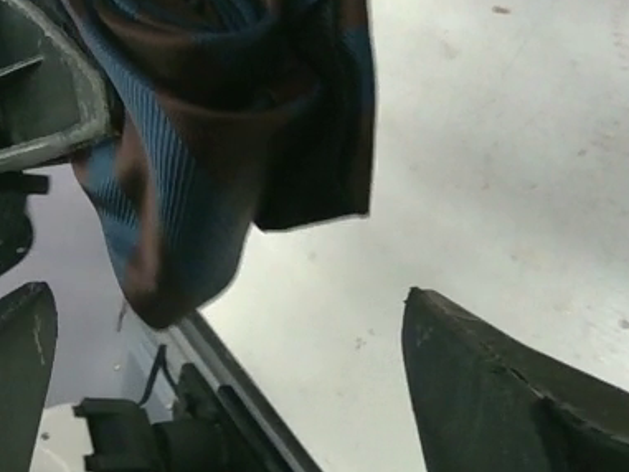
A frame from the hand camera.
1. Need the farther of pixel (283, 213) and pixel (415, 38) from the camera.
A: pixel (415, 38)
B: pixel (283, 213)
A: pixel (415, 38)
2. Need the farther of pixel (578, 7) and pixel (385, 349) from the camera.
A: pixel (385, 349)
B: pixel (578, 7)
A: pixel (385, 349)
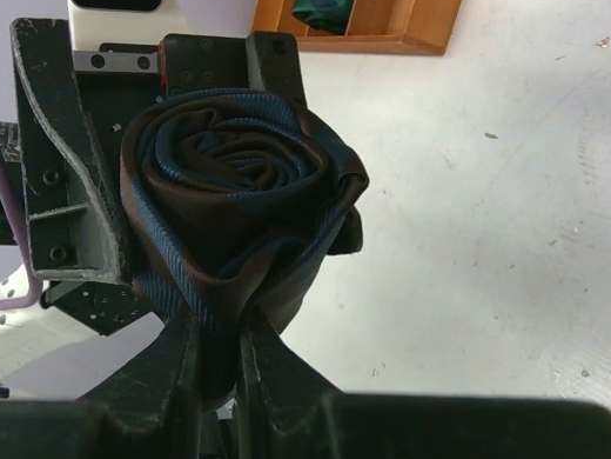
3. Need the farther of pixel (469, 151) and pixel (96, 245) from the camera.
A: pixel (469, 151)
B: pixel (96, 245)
A: pixel (469, 151)
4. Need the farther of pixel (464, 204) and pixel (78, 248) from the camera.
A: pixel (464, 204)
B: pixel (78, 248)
A: pixel (464, 204)
